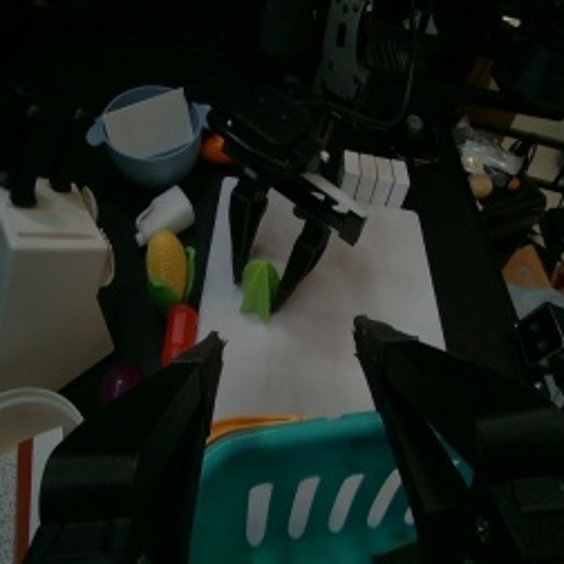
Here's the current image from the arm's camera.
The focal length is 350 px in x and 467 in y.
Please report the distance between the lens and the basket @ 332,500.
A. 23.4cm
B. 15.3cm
A.

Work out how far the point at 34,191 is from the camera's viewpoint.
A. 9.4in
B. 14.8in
A.

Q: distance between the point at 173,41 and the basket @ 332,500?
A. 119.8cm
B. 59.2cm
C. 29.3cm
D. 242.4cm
B.

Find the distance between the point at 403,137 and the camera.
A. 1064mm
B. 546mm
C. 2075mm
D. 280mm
B.

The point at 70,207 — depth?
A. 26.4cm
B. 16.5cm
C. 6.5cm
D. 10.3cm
A.

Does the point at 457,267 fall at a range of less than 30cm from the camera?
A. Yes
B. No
B.

